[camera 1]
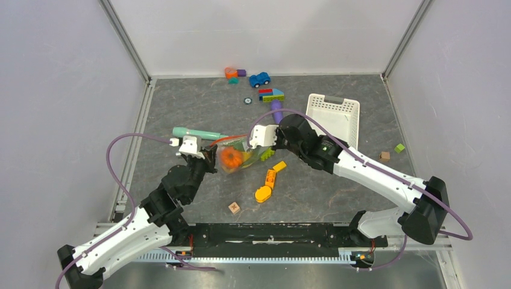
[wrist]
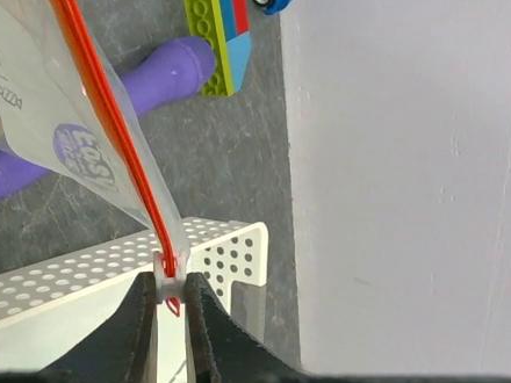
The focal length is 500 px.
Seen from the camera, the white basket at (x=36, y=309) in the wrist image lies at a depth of 262 mm.
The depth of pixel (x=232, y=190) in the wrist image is 556 mm.
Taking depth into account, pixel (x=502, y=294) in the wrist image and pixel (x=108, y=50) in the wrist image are 502 mm apart.
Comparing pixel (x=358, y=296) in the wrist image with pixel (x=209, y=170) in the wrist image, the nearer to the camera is pixel (x=209, y=170) in the wrist image.
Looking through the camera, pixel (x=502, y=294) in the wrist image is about 606 mm away.
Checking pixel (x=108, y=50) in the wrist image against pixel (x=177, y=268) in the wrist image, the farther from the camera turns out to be pixel (x=108, y=50) in the wrist image.
